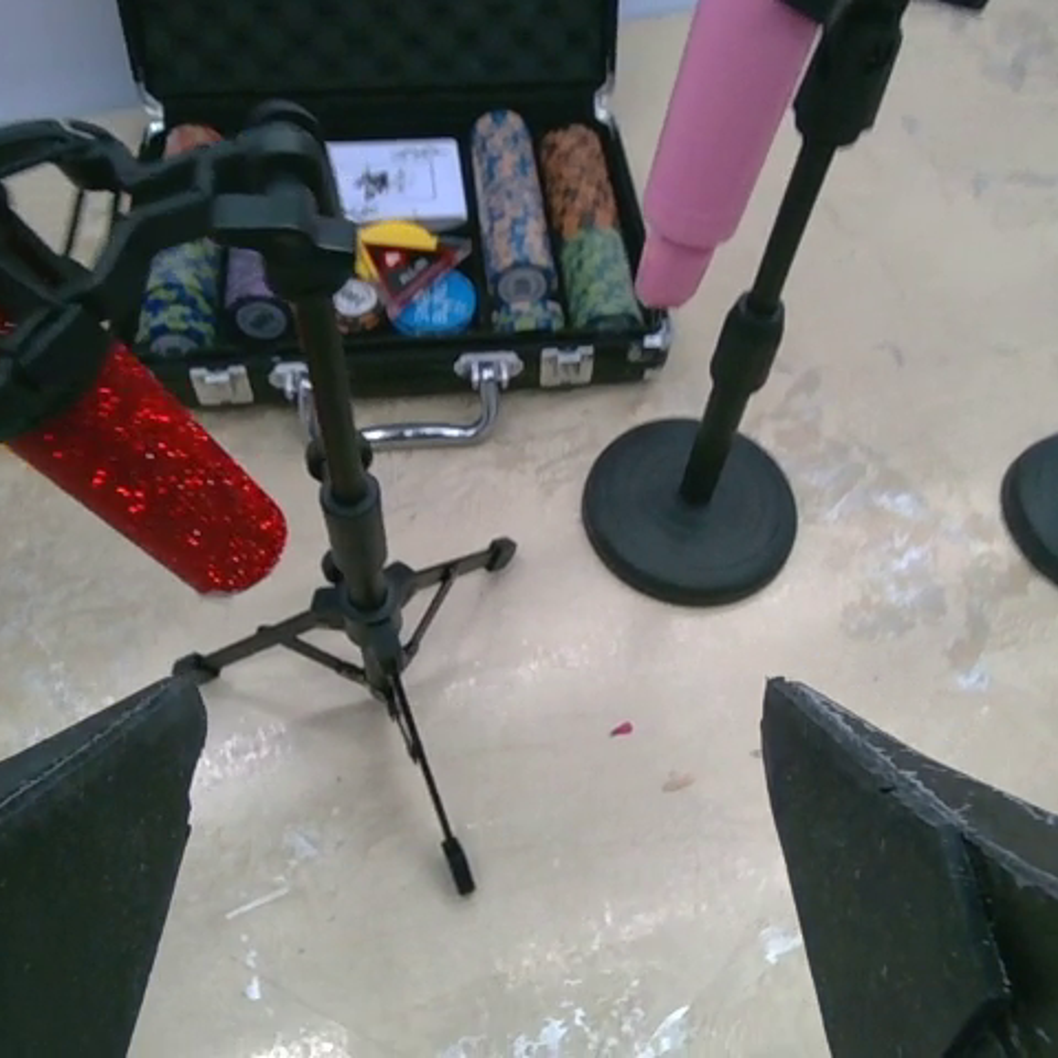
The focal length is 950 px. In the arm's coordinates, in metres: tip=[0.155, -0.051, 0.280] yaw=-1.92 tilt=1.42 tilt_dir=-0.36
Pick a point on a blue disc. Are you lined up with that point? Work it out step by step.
Blue disc: pixel (439, 314)
Going straight down, the gripper lands at: (481, 972)
Gap right in the image ~ -0.032 m
Gap up in the image ~ 0.339 m
Image right, in the arm's axes = (cos(yaw), sin(yaw)) = (cos(-1.92), sin(-1.92)) = (-0.342, -0.940)
Image up, in the arm's axes = (-sin(yaw), cos(yaw)) = (0.940, -0.342)
Move = gap right * image right + gap up * image up = -0.032 * (-0.342, -0.940) + 0.339 * (0.940, -0.342) = (0.330, -0.086) m
New position = tip + move = (0.155, -0.051) + (0.330, -0.086) = (0.485, -0.137) m
Length of the move = sqrt(0.330**2 + (-0.086)**2) = 0.341 m
Lined up (within 0.02 m)? 0.341 >= 0.02, so no
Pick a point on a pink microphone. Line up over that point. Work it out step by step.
Pink microphone: pixel (757, 71)
Going straight down, the gripper lands at: (481, 972)
Gap right in the image ~ 0.069 m
Gap up in the image ~ 0.182 m
Image right, in the arm's axes = (cos(yaw), sin(yaw)) = (cos(-1.92), sin(-1.92)) = (-0.342, -0.940)
Image up, in the arm's axes = (-sin(yaw), cos(yaw)) = (0.940, -0.342)
Move = gap right * image right + gap up * image up = 0.069 * (-0.342, -0.940) + 0.182 * (0.940, -0.342) = (0.147, -0.127) m
New position = tip + move = (0.155, -0.051) + (0.147, -0.127) = (0.302, -0.178) m
Length of the move = sqrt(0.147**2 + (-0.127)**2) = 0.194 m
Lined up to begin with (within 0.02 m)? 0.194 >= 0.02, so no
